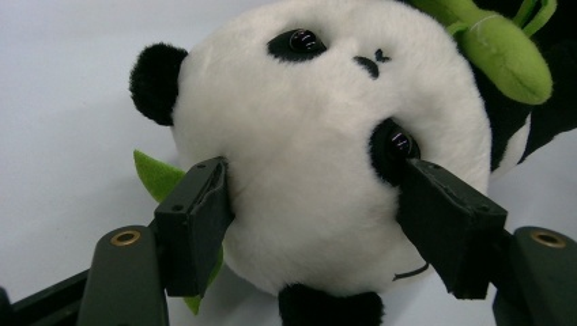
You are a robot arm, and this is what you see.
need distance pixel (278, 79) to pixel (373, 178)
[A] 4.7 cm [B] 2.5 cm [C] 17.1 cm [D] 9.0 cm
[A]
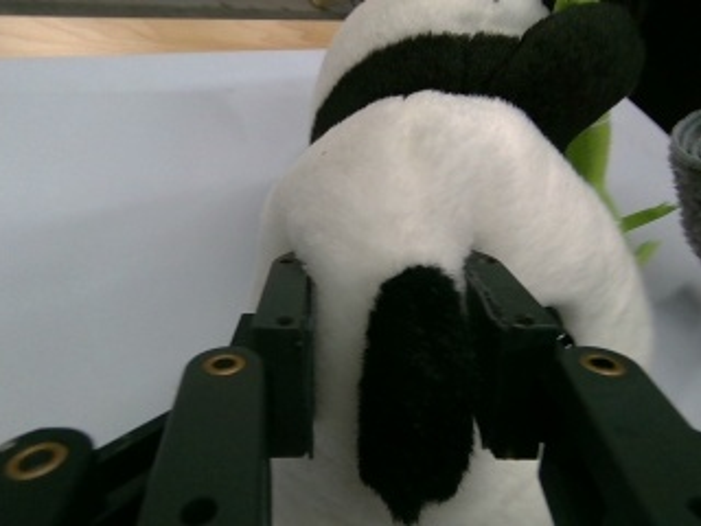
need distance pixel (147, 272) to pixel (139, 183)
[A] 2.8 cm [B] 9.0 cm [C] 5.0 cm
[C]
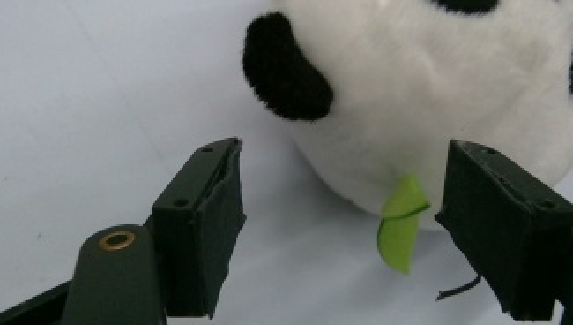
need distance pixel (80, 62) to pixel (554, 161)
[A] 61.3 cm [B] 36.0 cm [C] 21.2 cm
[C]
